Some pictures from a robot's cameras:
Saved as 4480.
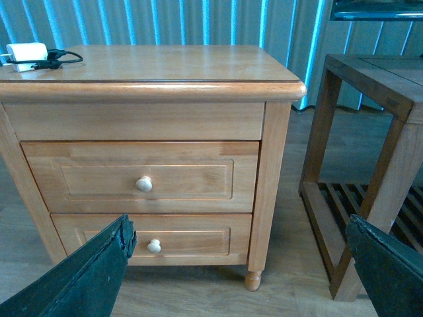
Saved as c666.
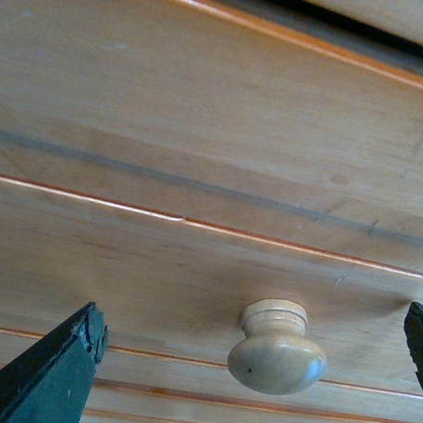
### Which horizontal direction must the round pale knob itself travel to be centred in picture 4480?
Right

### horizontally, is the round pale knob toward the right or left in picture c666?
Right

